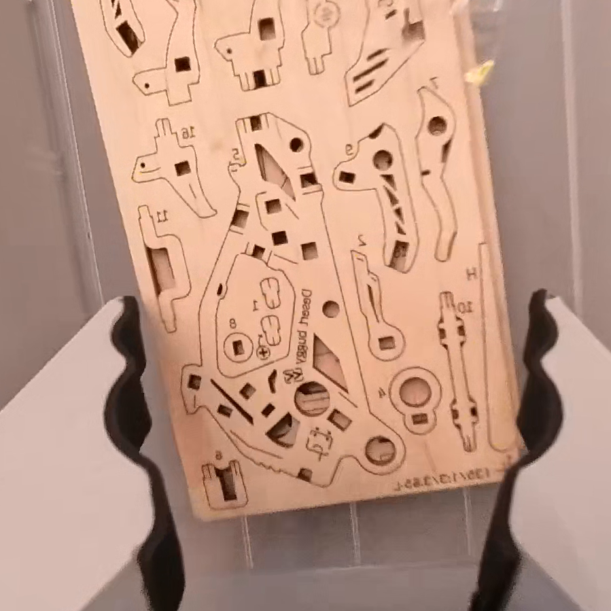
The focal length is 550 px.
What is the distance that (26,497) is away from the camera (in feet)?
0.250

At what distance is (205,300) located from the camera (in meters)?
0.140

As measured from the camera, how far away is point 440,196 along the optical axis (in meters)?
0.133

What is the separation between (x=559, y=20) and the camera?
145 millimetres

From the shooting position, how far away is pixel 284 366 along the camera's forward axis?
5.42 inches

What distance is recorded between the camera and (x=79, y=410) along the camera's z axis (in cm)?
9.3
